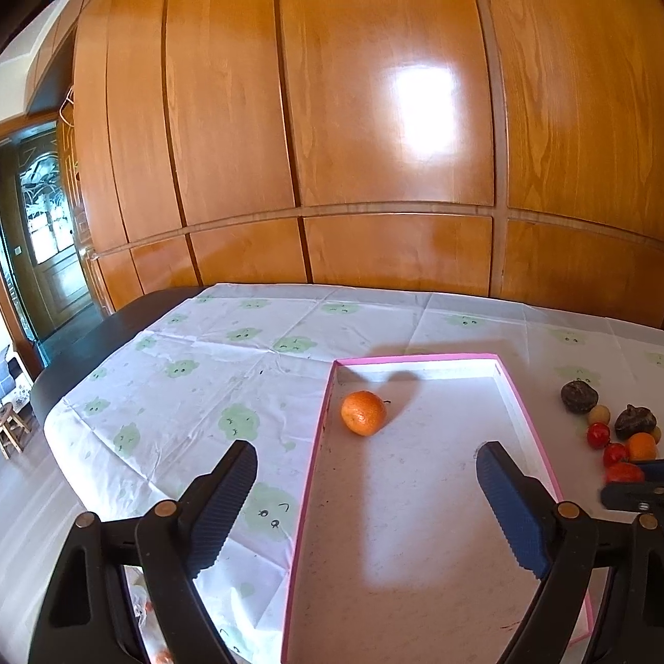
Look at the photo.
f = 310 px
Kindly provide the distance between the dark brown round fruit at pixel x=579, y=397 and the small orange fruit at pixel x=361, y=411. Answer in inches. Reply in plain English. Just about 9.3 inches.
Give your best guess for how wide the small orange fruit at pixel x=361, y=411 is. Answer in inches. Reply in plain English. Close to 1.6 inches.
The tomato at pixel x=596, y=432 or the shallow pink-rimmed tray, farther from camera? Reply in plain English. The tomato, it's more distant.
